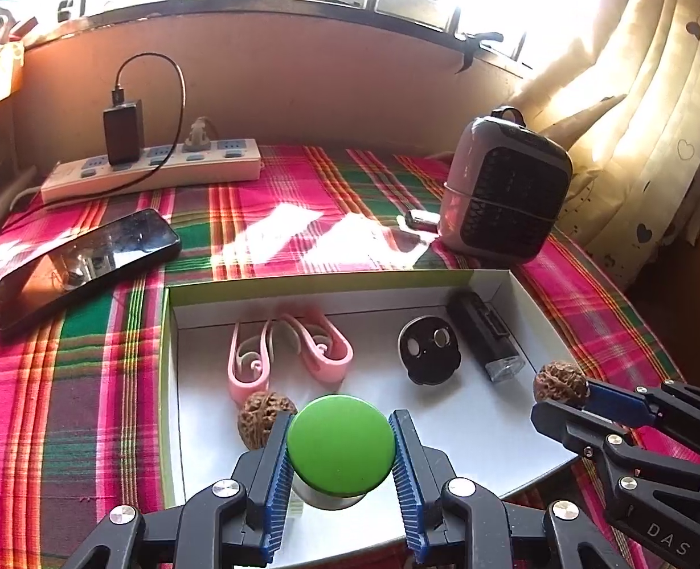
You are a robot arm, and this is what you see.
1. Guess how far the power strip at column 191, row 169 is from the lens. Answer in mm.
around 325 millimeters
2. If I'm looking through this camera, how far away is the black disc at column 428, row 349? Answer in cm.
around 19.9 centimeters
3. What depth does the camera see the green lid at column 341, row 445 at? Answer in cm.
around 9.2 centimeters
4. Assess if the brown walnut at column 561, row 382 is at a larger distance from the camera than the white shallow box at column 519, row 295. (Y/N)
N
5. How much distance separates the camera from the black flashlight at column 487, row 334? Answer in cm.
around 21.6 centimeters
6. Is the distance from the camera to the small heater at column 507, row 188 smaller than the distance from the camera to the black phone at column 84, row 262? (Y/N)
N
